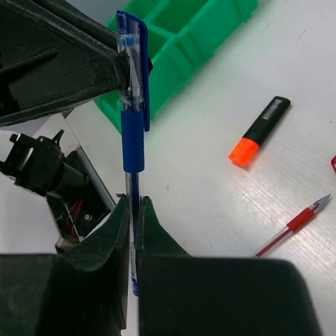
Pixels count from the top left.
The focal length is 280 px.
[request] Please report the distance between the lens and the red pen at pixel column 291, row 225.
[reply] 295 mm.
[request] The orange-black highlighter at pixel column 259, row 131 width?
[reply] 25 mm.
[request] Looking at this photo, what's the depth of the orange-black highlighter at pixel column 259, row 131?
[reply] 356 mm.
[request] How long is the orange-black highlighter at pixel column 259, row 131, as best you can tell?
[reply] 106 mm.
